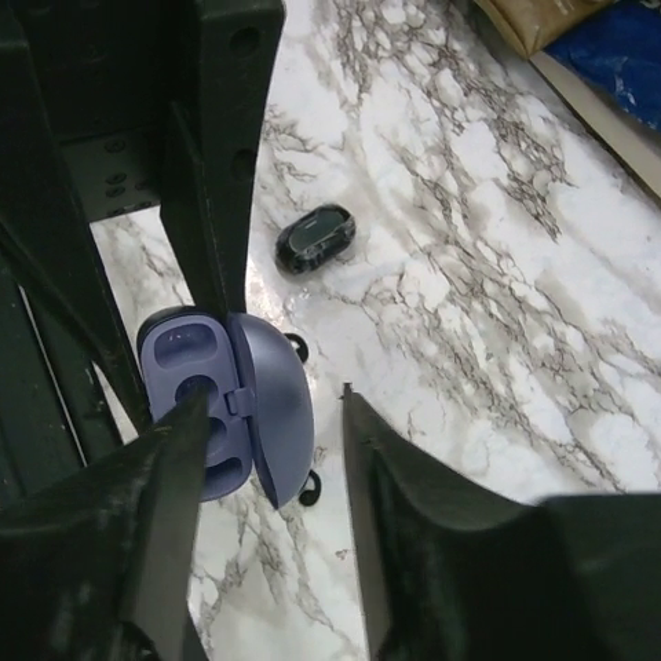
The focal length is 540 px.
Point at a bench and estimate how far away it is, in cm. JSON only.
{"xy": [514, 346], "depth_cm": 41.8}
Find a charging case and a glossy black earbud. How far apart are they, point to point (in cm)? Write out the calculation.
Charging case: pixel (271, 413), depth ≈ 15.1 cm
Glossy black earbud: pixel (314, 237), depth ≈ 40.6 cm
Difference across the image ≈ 9.6 cm
Depth difference = 40.6 - 15.1 = 25.5 cm
Total distance = √(difference across the image² + depth difference²) = √(9.6² + 25.5²) = 27.2 cm
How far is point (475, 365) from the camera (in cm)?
41.2
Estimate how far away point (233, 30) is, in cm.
11.9
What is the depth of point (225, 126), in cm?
13.7
